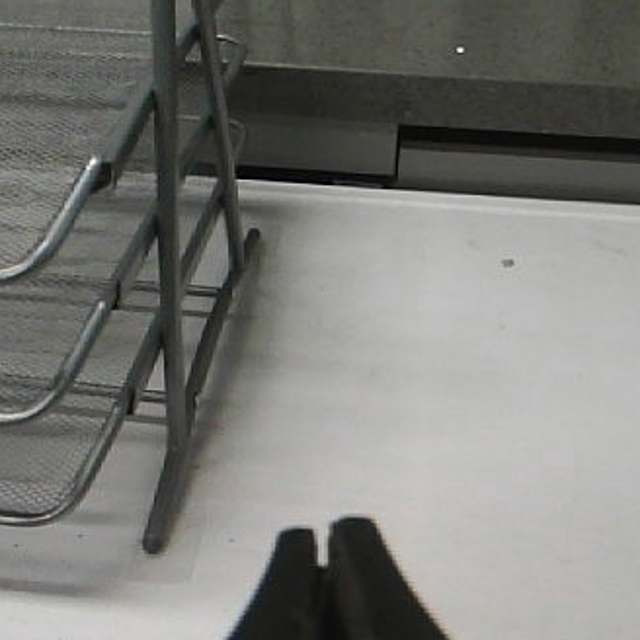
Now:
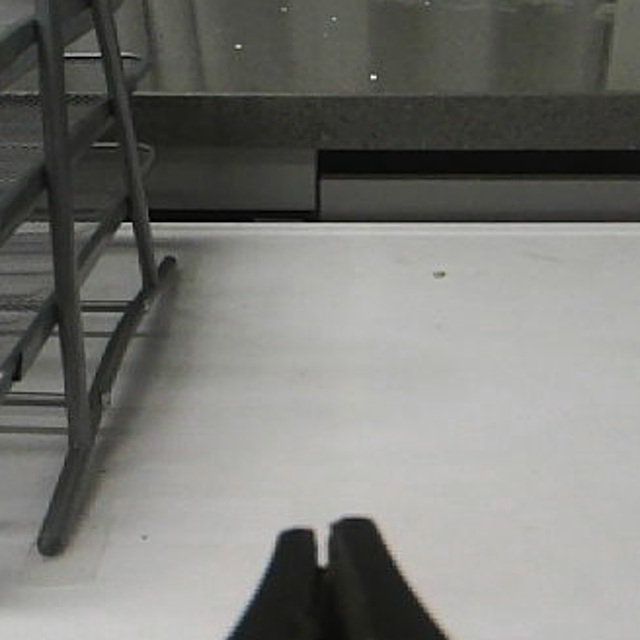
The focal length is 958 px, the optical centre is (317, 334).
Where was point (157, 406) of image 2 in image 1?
[241, 400]
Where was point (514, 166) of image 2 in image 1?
[591, 148]
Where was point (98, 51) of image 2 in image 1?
[203, 71]
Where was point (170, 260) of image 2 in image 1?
[255, 233]
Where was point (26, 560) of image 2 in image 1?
[133, 556]
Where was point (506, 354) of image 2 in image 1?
[562, 362]
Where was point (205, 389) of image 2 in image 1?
[285, 383]
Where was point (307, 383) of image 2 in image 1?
[376, 383]
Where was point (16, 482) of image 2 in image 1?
[122, 474]
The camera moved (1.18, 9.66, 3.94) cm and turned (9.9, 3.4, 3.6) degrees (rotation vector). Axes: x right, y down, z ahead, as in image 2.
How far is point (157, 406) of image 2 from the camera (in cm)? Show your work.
Same point in image 1: (241, 400)
Lens distortion: small
Without the rotation = (241, 400) rotated by (-9.9, -3.4, -3.6) degrees = (190, 578)
Parallax in y = 578 - 406 = 172 px
Pixels from centre = 578 - 334 = 244 px
Depth = (focal length * move down - pixels from centre * move ahead) / parallax = (958 * 9.66 - 244 * 3.94) / 172 = (9254.28 - 961.36) / 172 = 8292.92 / 172 = 48.2 cm
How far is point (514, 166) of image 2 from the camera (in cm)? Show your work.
Same point in image 1: (591, 148)
Lens distortion: small
Without the rotation = (591, 148) rotated by (-9.9, -3.4, -3.6) degrees = (519, 303)
Parallax in y = 303 - 166 = 137 px
Pixels from centre = 303 - 334 = -31 px
Depth = (focal length * move down - pixels from centre * move ahead) / parallax = (958 * 9.66 - (-31) * 3.94) / 137 = (9254.28 - (-122.14)) / 137 = 9376.42 / 137 = 68.4 cm
